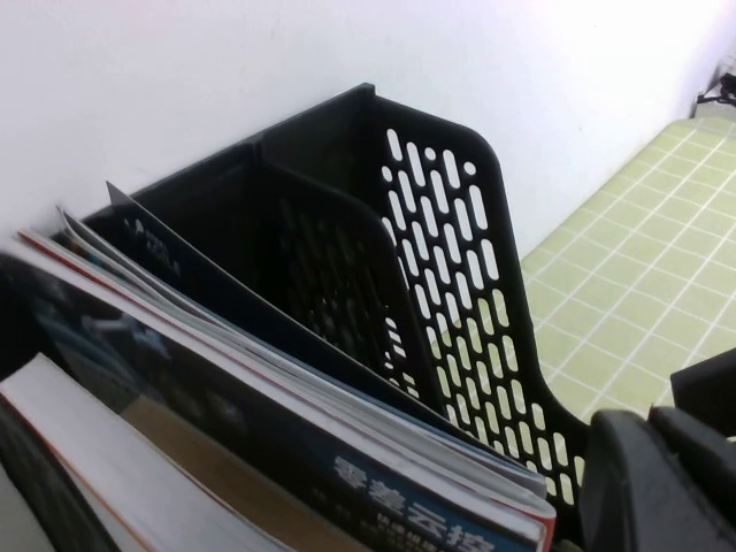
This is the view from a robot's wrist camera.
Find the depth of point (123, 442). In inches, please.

Roughly 7.7 inches from the viewpoint.

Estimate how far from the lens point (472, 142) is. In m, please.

Depth: 0.333 metres.

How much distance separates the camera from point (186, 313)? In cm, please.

Somewhere near 21.1 centimetres.

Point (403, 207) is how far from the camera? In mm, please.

Depth: 380 millimetres.

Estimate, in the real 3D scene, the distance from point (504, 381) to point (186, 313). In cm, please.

Approximately 24.6 centimetres.

